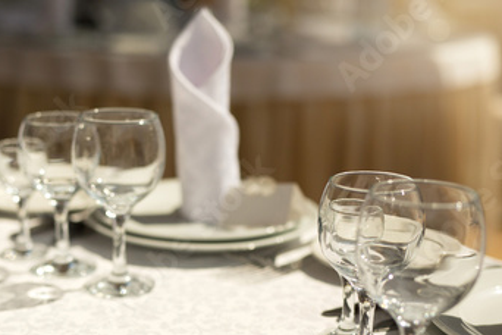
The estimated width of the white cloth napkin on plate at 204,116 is 0.07 meters.
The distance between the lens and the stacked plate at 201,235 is 1.24 meters.
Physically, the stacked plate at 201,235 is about 0.25 meters in length.
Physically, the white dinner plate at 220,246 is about 0.25 meters in length.
